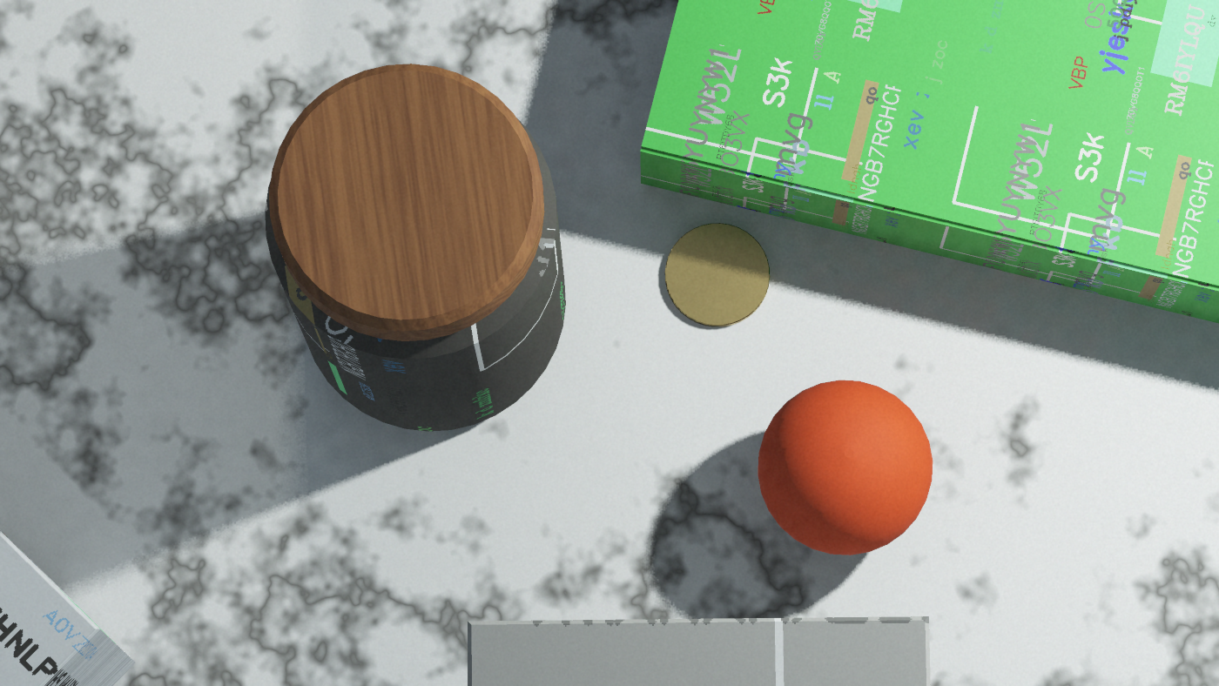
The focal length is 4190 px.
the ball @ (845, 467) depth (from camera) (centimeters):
93.4
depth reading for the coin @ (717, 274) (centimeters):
98.1
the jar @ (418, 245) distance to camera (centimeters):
86.7
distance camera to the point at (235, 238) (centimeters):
98.6
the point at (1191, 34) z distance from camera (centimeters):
95.9
